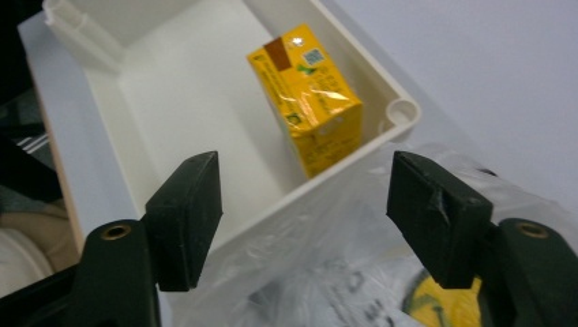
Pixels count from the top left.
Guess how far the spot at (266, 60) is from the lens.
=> ~7 in
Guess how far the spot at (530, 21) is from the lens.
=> ~10 in
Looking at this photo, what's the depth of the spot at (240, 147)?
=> ~11 in
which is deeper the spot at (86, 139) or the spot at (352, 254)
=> The spot at (86, 139)
